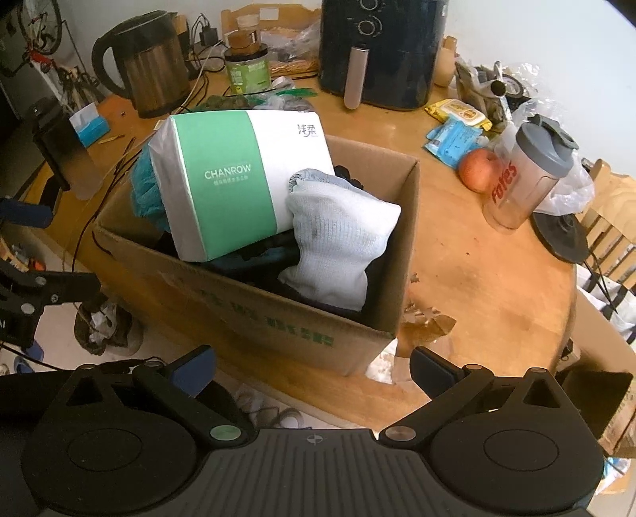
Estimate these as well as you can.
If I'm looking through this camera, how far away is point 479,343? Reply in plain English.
The distance between the lens and point 479,343 is 33 centimetres.

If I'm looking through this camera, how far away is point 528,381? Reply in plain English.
The distance between the lens and point 528,381 is 8 centimetres.

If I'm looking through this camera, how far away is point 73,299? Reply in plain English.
The distance between the lens and point 73,299 is 12 centimetres.

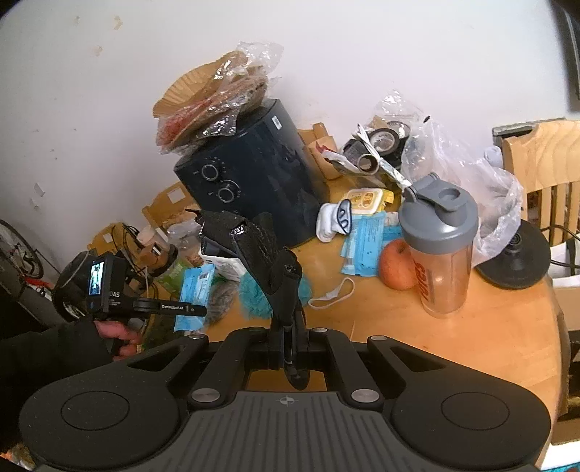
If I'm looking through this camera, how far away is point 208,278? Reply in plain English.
The distance between the lens and point 208,278 is 47 centimetres.

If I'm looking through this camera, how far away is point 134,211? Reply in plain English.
The distance between the lens and point 134,211 is 112 centimetres.

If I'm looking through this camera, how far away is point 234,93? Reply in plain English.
The distance between the lens and point 234,93 is 37 centimetres.

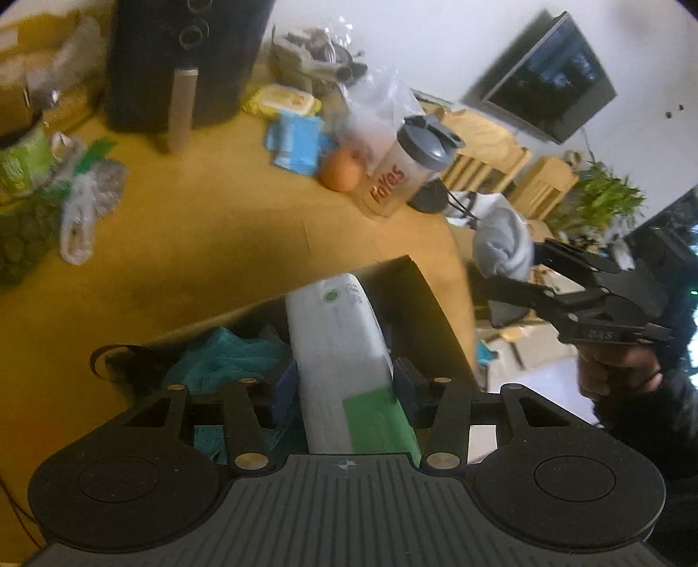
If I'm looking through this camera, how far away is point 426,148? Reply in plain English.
The distance between the lens and point 426,148 is 40 centimetres.

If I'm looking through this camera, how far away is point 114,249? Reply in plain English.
The distance between the lens and point 114,249 is 32 centimetres.

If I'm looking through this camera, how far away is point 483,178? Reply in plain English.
The distance between the lens and point 483,178 is 86 centimetres.

